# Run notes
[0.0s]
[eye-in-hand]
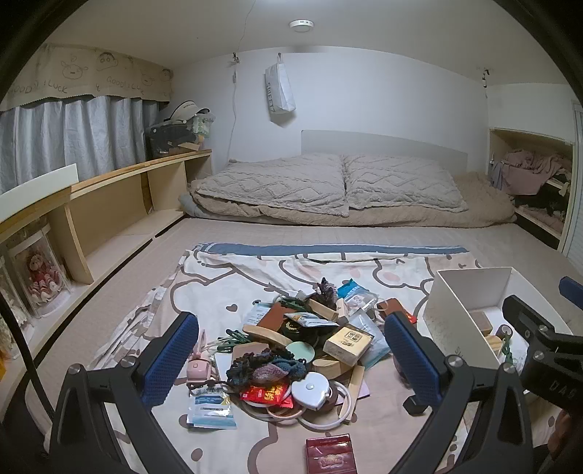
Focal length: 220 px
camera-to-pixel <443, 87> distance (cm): 88.2
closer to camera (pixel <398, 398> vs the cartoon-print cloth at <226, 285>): pixel <398, 398>
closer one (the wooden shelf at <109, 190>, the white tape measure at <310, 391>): white tape measure
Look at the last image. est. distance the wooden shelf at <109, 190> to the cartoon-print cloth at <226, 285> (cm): 74.3
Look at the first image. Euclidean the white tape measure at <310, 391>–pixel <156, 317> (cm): 33.0
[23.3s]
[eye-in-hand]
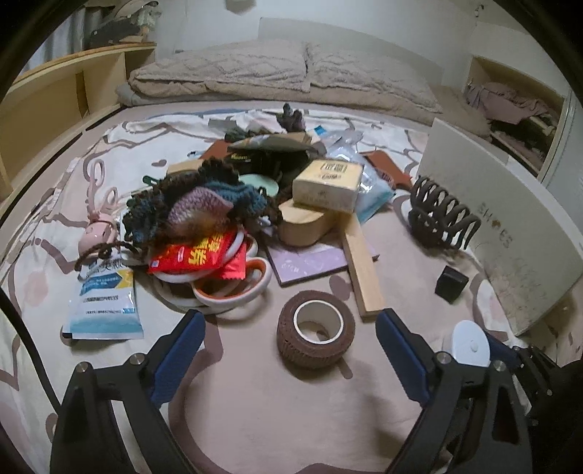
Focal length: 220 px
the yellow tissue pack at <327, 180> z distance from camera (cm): 17.3
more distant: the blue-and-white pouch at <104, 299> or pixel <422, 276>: pixel <422, 276>
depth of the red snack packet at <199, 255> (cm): 13.6
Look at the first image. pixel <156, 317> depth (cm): 38.4
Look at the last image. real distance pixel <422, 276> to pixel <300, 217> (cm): 12.4
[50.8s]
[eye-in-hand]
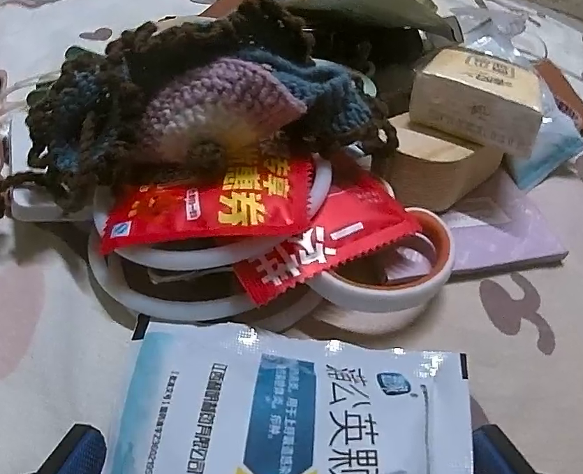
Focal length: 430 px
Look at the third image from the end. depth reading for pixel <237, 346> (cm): 34.9
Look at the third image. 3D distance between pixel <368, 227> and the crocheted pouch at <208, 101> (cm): 6.1
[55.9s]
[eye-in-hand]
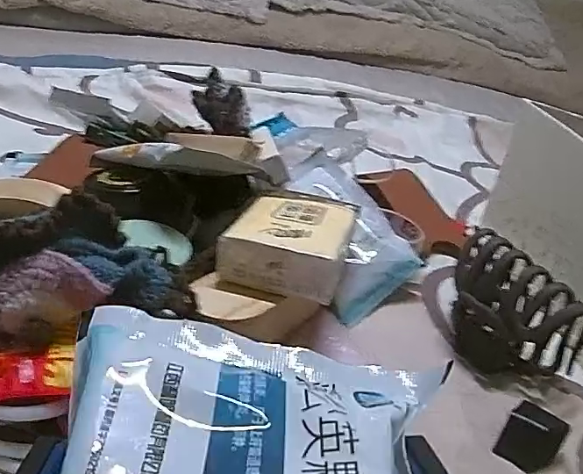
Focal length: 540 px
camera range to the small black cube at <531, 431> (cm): 21.4
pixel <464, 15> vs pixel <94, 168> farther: pixel <464, 15>
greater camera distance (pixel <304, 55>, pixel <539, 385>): pixel <304, 55>
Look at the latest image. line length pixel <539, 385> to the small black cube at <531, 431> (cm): 6.2
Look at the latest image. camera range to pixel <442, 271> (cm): 34.7
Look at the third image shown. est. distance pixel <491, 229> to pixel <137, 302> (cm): 13.6
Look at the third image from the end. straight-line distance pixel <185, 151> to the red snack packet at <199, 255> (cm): 27.0
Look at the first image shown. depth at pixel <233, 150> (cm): 122.9
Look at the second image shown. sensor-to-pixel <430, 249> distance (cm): 20.5
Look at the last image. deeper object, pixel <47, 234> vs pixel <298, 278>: pixel <298, 278>
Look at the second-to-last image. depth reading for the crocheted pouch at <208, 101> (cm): 11.7
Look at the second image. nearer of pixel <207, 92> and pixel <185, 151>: pixel <185, 151>
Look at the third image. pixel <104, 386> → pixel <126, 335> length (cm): 1.8
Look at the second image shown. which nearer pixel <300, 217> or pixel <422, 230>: pixel <300, 217>
